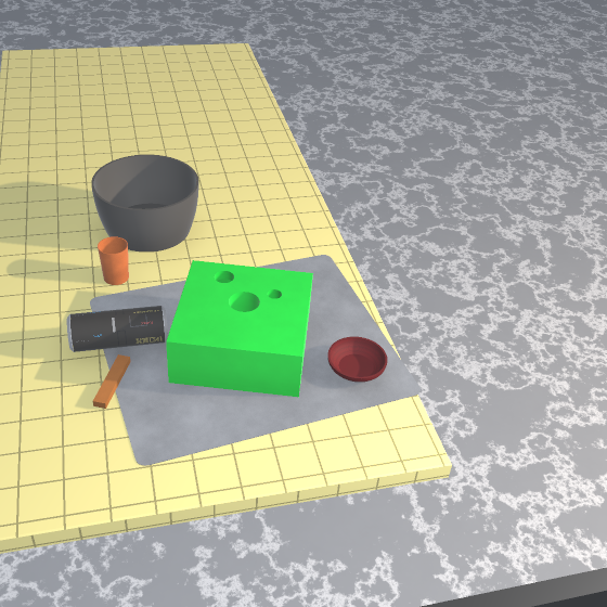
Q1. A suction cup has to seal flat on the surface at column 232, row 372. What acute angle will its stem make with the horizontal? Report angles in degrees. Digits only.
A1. 0

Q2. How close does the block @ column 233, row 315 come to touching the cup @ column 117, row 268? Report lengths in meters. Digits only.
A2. 0.112

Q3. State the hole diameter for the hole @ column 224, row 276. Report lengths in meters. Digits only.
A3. 0.028

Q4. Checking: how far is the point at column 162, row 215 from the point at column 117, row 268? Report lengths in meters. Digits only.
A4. 0.110

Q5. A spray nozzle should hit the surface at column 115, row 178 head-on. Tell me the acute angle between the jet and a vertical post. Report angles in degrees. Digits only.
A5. 84

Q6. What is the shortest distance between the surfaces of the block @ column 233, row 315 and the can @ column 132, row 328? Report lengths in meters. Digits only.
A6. 0.014

